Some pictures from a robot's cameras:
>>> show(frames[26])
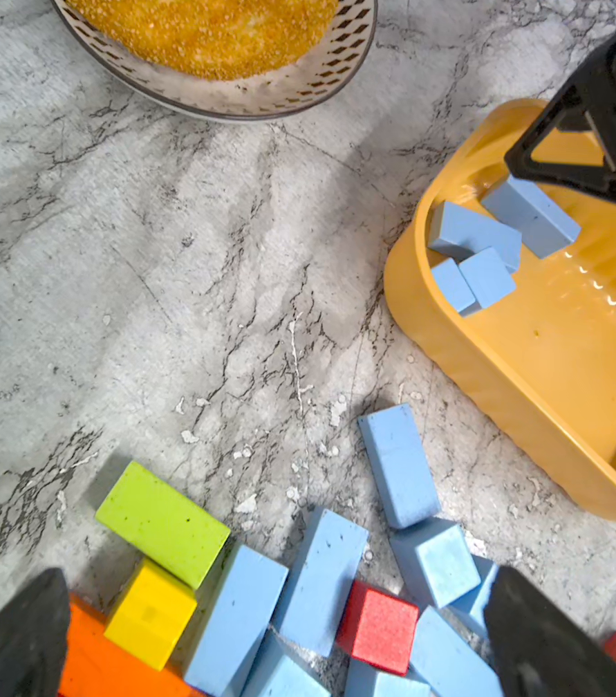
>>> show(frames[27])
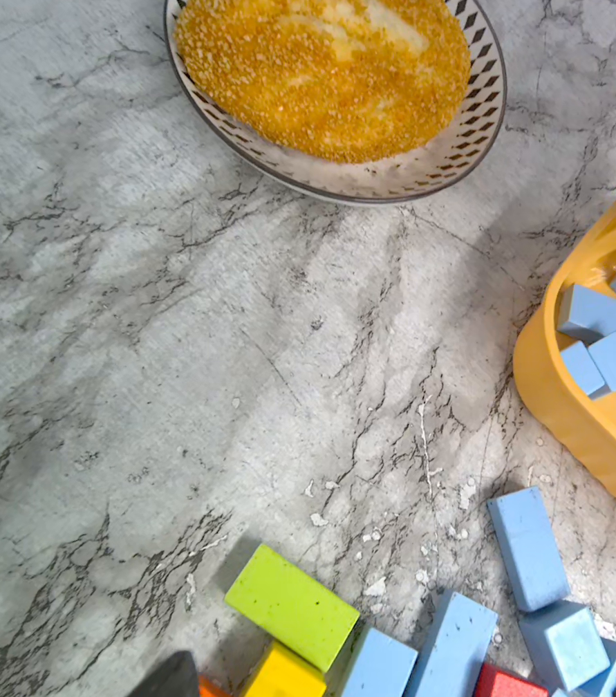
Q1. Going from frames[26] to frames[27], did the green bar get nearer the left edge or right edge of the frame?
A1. Right edge

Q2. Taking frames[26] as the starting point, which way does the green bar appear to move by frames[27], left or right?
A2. Right

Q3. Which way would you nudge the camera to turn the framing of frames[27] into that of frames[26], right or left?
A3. Right

